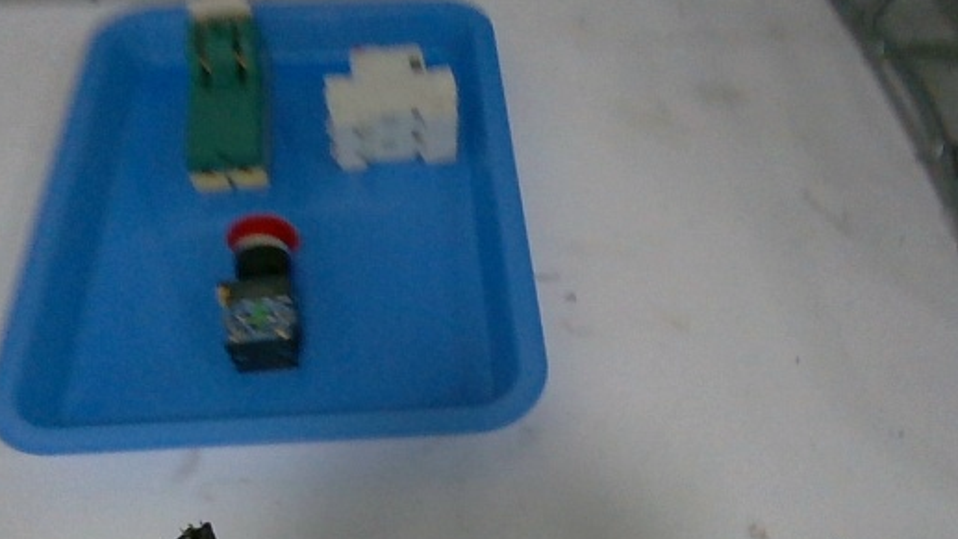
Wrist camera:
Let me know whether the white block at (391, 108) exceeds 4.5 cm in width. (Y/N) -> Y
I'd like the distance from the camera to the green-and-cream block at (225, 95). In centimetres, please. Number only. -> 42.5
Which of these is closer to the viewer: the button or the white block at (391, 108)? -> button
